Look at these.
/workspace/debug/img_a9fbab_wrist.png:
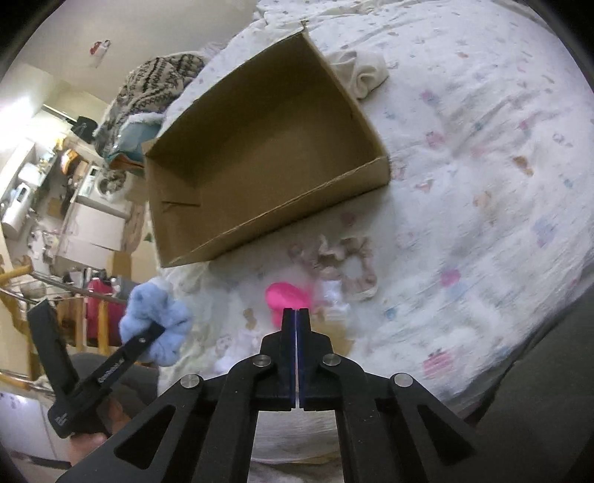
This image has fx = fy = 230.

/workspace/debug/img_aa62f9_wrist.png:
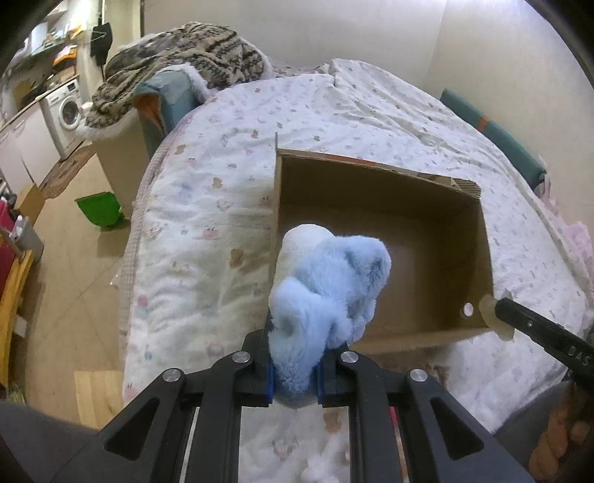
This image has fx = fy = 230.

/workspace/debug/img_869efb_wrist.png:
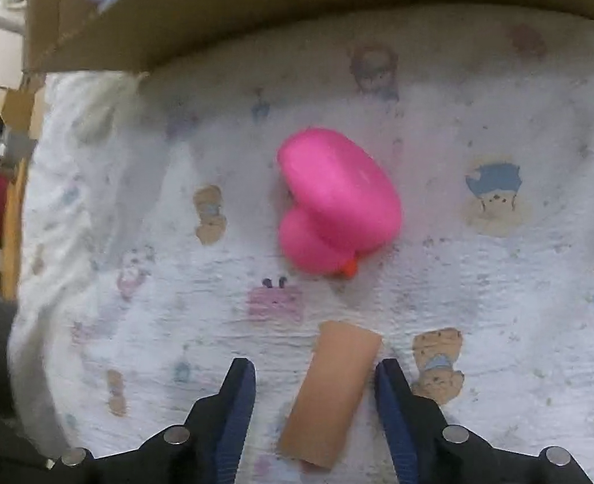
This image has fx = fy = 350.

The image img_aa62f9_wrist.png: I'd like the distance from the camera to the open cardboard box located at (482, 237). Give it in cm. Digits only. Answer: 23.2
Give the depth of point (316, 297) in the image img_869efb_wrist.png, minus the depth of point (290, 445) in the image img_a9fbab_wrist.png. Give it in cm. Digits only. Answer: -4.1
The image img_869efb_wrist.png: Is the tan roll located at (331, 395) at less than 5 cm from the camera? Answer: nope
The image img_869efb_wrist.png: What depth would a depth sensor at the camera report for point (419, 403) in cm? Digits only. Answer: 8.3
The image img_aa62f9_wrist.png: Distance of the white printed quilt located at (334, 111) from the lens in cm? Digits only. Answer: 69.7
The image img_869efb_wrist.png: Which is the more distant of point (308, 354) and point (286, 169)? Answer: point (308, 354)
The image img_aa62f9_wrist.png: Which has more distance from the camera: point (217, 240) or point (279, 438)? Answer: point (217, 240)
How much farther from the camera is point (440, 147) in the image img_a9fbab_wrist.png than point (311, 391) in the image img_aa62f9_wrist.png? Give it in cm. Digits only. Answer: 12.8
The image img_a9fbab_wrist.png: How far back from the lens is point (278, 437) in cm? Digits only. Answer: 17.7
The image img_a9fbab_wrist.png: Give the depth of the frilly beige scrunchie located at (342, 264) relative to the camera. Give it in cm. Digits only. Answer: 21.8
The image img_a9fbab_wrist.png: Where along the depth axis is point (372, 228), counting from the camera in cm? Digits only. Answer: 21.1
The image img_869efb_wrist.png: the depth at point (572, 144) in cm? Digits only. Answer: 9.0
